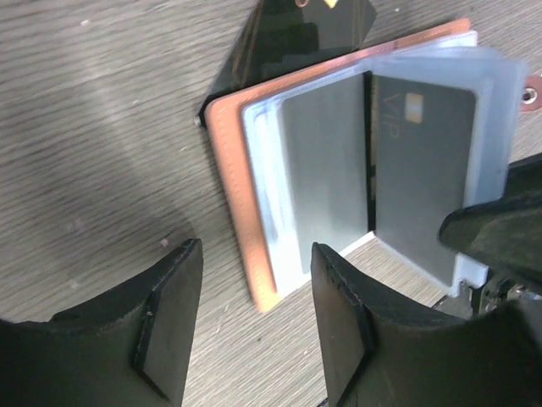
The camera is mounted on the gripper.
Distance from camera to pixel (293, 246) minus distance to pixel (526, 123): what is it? About -120 mm.
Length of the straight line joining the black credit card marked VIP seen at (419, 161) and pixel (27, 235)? About 147 mm.
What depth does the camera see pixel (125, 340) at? About 66 mm.
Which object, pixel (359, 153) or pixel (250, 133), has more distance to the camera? Pixel (359, 153).
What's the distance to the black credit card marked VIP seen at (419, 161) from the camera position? About 152 mm.
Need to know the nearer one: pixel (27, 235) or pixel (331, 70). Pixel (27, 235).
